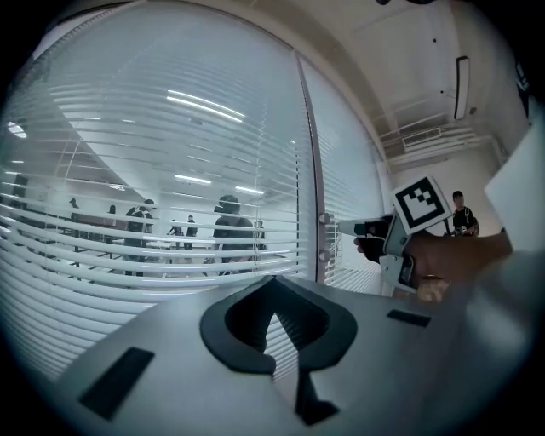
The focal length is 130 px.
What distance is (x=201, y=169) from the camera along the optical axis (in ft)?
0.593

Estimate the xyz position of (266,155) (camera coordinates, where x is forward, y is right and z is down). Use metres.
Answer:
(0.260, -0.013, -0.132)

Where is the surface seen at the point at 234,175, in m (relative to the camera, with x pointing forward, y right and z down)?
(0.215, -0.067, -0.072)

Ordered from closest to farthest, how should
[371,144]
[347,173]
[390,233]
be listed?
[390,233] → [347,173] → [371,144]

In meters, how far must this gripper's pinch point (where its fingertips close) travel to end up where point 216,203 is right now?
0.150

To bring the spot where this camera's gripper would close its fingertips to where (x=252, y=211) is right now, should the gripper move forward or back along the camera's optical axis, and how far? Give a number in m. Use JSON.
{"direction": "forward", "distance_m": 0.121}

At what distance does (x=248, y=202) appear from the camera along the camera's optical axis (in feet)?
0.745

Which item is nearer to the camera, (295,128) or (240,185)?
(240,185)

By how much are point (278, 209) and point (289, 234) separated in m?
0.060

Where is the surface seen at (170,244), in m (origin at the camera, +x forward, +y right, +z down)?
(0.151, -0.143, 0.039)

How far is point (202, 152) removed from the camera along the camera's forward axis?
182 mm

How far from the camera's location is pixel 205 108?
0.184 metres

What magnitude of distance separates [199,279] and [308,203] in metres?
0.284

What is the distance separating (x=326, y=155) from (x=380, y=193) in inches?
33.19

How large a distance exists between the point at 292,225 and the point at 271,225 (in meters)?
0.057

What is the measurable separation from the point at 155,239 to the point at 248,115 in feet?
0.970

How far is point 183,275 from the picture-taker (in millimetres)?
155

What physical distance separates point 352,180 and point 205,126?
1.959 feet

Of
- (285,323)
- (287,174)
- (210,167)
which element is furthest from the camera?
(287,174)

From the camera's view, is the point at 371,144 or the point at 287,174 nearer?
the point at 287,174

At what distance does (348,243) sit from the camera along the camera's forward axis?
1.451 feet

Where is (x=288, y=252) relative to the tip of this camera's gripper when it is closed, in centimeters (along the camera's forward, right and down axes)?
(15.8, 2.5, 2.3)

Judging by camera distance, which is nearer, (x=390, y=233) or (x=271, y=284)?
(x=271, y=284)

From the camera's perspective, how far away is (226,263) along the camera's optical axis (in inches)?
7.67

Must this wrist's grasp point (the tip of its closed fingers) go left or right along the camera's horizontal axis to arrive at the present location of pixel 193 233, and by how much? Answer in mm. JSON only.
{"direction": "left", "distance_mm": 126}

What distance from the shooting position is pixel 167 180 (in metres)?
0.150

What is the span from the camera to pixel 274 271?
0.798 feet
